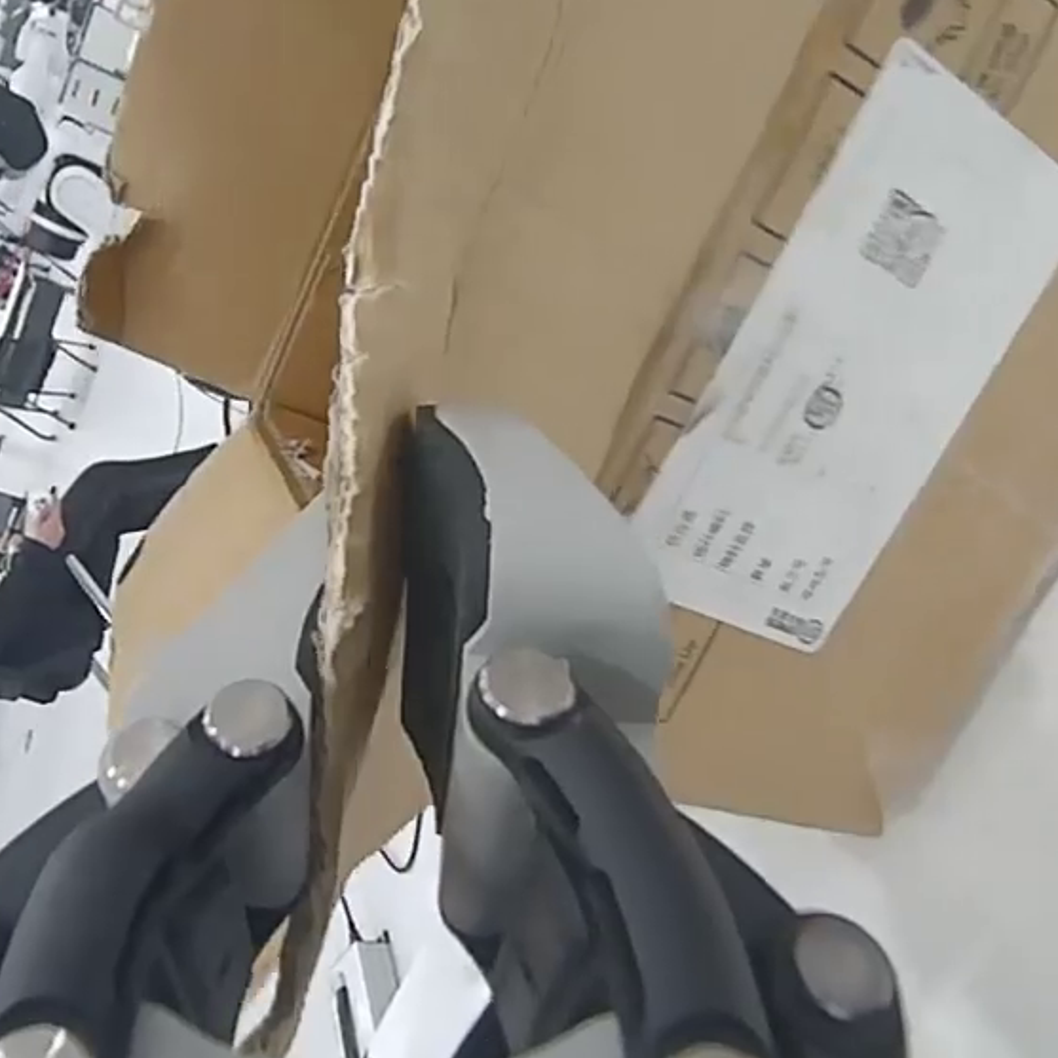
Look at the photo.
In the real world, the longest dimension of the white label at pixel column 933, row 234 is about 144 millimeters.
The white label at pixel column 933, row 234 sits 219 millimeters from the camera.
